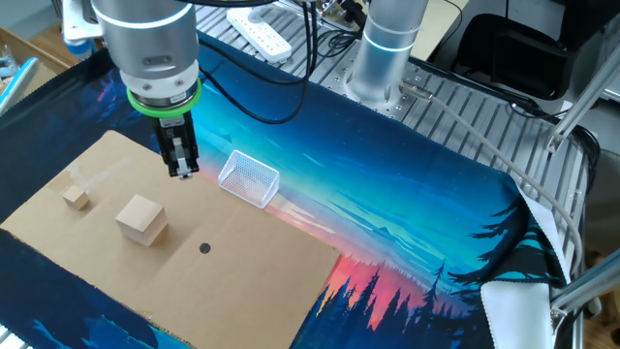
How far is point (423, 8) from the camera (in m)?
0.951
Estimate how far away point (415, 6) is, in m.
0.931
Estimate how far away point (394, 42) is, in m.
0.999
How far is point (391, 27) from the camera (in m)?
0.971
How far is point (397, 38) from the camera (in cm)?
99.0
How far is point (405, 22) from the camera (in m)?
0.959
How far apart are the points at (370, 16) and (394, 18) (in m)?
0.068
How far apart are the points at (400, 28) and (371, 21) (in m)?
0.071
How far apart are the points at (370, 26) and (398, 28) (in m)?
0.071
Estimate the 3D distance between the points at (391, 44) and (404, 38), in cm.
3.0
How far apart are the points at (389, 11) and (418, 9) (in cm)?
6.2
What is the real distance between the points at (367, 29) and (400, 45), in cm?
8.6
